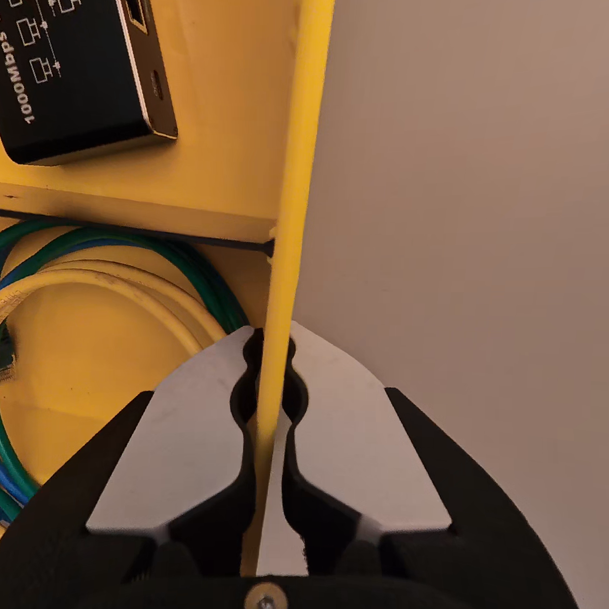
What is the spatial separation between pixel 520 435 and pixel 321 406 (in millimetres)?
152

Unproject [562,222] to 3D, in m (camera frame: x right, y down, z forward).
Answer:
(0.102, -0.030, 0.163)

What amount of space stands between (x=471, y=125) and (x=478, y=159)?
0.50 inches

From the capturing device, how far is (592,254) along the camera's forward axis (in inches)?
6.52

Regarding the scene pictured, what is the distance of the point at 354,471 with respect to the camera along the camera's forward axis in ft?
0.235

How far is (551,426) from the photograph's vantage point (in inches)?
7.37

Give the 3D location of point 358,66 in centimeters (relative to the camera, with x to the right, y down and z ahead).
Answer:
(1.9, -8.6, 15.3)

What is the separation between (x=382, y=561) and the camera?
58 mm

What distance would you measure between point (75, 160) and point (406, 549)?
0.183 m

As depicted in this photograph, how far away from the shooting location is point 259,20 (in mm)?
152

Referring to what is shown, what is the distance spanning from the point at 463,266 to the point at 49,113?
17.3 cm

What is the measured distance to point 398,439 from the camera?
0.080 metres

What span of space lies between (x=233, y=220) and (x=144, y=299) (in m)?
0.048

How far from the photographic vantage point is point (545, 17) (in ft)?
0.483

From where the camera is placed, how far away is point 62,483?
2.50 inches

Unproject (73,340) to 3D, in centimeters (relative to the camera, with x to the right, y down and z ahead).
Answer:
(-12.7, 2.1, 18.8)

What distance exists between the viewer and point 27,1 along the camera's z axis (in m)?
0.126
